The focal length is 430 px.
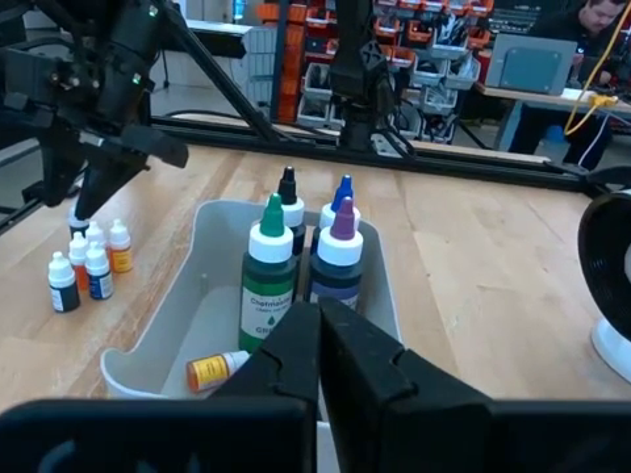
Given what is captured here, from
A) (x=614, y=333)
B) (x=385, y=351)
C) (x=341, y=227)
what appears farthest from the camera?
(x=614, y=333)

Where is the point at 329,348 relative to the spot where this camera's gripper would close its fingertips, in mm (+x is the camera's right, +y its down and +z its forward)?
(3, 4, -22)

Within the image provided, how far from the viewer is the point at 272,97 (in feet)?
8.546

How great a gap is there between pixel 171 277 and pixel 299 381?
0.332 metres

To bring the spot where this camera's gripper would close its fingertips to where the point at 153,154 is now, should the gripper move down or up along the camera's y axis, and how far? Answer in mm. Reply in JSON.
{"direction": "up", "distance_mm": 84}

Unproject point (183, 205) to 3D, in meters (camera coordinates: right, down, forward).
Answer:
(-0.158, -0.037, 0.493)

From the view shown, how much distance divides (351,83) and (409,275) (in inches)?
13.18

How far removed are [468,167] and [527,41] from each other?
173.5cm

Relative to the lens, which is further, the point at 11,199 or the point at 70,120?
the point at 11,199

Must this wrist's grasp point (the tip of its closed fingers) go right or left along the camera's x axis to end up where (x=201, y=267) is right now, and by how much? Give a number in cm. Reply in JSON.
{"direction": "left", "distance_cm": 9.0}

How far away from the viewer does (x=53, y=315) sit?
1.004 feet

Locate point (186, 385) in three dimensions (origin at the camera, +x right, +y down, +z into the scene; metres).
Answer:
(-0.084, 0.097, 0.268)

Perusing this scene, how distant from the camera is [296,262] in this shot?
0.297m

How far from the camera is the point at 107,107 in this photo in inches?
13.31

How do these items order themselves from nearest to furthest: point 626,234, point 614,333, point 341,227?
point 341,227 < point 626,234 < point 614,333

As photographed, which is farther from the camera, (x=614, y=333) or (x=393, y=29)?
(x=393, y=29)

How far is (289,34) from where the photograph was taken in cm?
239.6

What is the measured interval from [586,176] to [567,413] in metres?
0.792

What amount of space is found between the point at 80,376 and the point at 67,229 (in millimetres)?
205

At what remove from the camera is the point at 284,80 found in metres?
2.532

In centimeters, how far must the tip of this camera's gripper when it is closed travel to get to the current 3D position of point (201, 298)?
25.2

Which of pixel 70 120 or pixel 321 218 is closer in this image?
pixel 321 218

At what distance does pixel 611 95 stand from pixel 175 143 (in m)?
2.464

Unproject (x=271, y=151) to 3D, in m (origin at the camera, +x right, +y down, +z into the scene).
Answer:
(-0.073, -0.138, 0.687)

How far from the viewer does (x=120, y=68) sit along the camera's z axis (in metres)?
0.340

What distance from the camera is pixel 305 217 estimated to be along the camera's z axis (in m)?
0.330

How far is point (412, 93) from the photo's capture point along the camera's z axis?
2.244 meters
